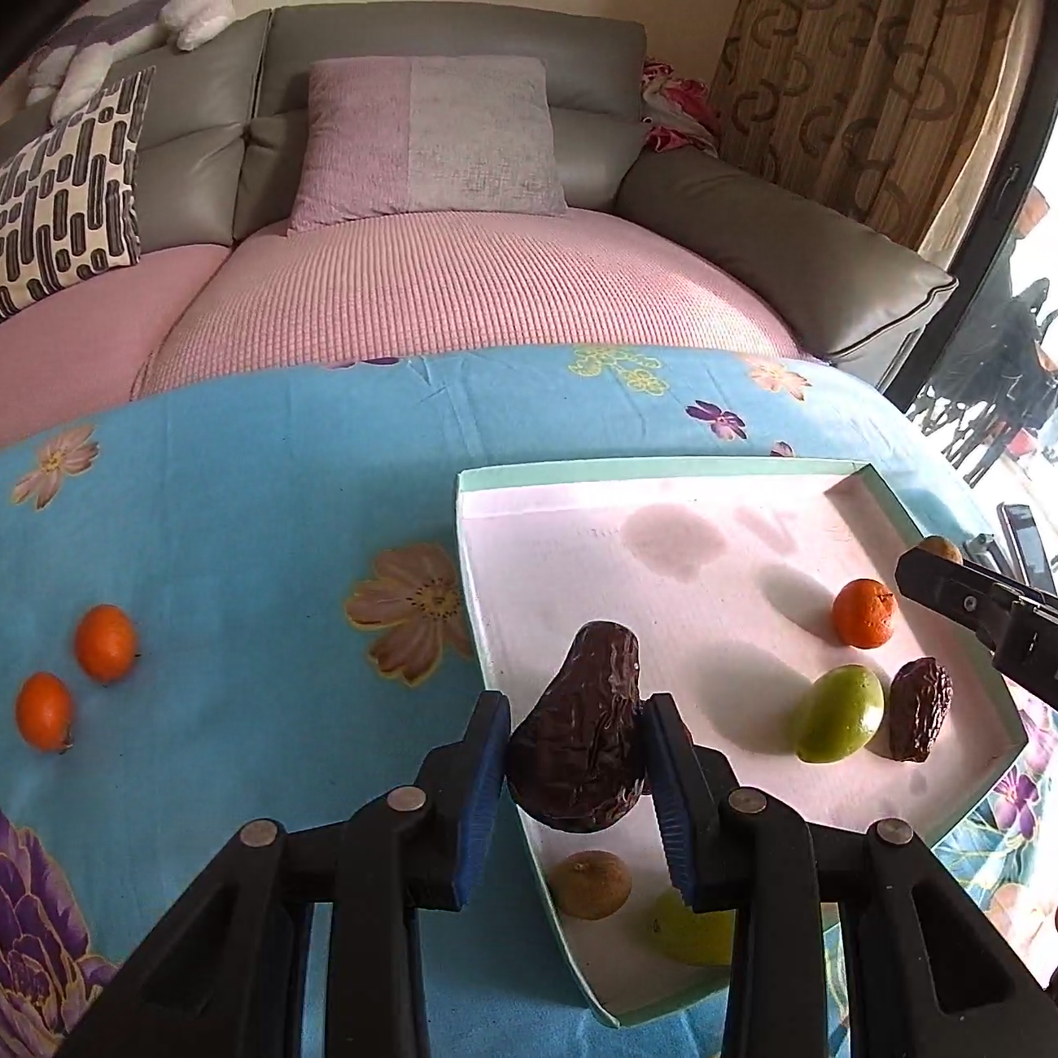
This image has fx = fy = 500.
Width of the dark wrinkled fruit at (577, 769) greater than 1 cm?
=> Yes.
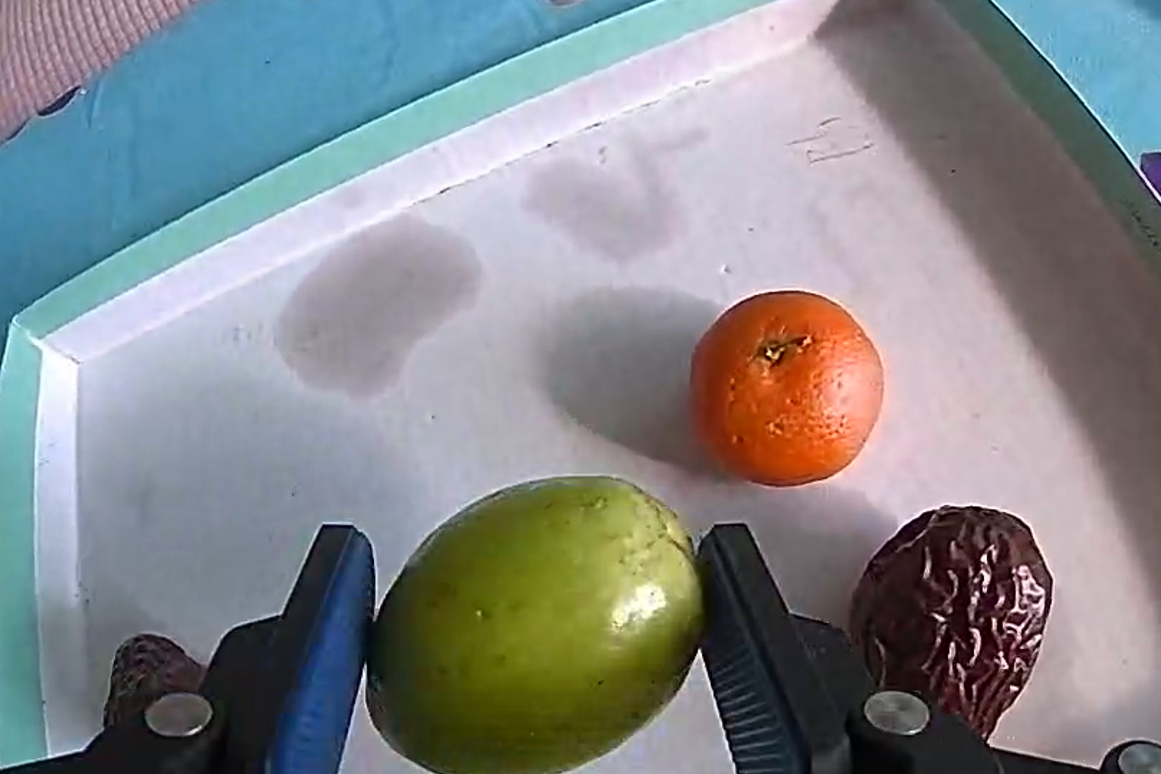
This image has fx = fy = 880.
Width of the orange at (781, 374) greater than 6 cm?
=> No.
